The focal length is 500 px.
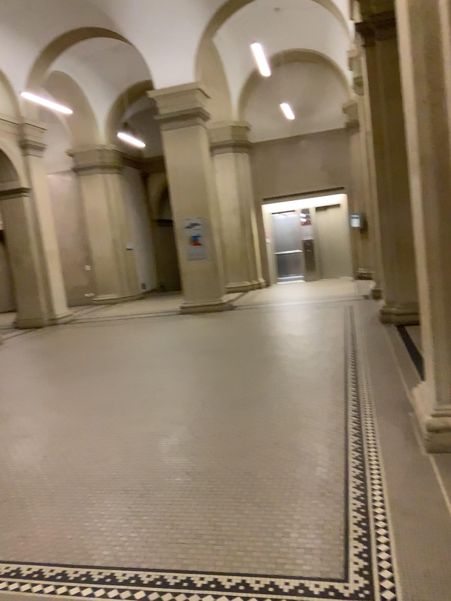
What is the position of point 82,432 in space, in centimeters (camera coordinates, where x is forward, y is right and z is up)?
(412, -117, -114)

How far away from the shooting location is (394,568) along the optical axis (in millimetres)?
2105

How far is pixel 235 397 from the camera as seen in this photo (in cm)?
464

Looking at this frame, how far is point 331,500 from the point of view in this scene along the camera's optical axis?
2684 millimetres

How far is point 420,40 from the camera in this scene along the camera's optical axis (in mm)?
3000

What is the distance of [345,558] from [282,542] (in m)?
0.31

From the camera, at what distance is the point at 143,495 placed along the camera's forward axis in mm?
2967

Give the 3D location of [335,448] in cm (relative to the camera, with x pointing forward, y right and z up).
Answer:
(330, 74, -102)

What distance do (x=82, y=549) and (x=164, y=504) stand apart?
0.51m

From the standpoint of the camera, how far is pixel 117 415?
14.6ft

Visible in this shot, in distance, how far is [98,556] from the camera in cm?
241

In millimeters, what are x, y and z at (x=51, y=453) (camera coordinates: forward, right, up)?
(3740, -1294, -1193)

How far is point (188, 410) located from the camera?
439 centimetres

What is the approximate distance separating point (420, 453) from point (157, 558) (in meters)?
1.74

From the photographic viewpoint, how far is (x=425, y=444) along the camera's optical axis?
3234 mm
